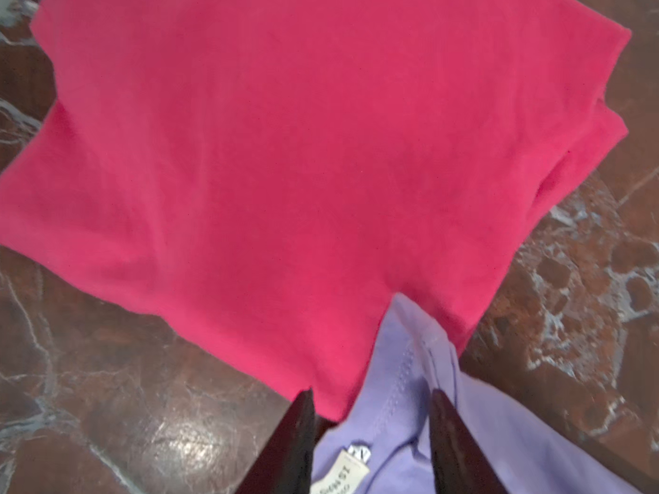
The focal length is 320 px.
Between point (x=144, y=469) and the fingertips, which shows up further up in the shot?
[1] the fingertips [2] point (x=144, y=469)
1
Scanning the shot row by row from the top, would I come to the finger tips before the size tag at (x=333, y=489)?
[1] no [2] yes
2
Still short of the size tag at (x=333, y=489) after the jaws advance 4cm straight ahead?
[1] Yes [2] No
2
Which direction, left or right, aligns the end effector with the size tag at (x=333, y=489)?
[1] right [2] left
2
